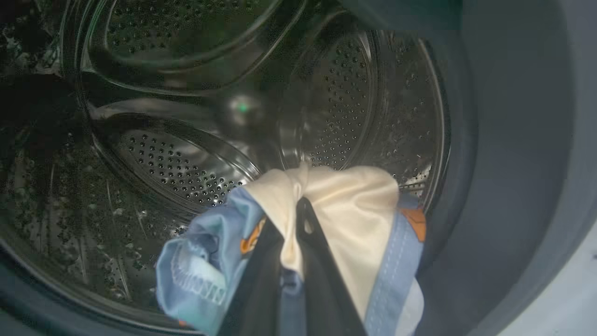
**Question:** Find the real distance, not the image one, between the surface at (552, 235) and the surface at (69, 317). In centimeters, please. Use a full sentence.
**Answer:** Taking depth into account, the surface at (552, 235) and the surface at (69, 317) are 29.0 centimetres apart.

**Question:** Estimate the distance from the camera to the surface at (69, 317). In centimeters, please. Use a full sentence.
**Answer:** In camera coordinates, the surface at (69, 317) has a depth of 15.8 centimetres.

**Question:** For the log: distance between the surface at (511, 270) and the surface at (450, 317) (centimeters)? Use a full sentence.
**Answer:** The surface at (450, 317) lies at a distance from the surface at (511, 270) of about 5.6 centimetres.

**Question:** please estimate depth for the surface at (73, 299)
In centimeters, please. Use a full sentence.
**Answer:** Looking through the camera, the surface at (73, 299) is about 16.9 centimetres away.

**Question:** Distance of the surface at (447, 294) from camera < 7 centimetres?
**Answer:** No

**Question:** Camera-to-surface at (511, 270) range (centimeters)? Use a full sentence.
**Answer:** From where the picture was taken, the surface at (511, 270) is about 10.3 centimetres away.

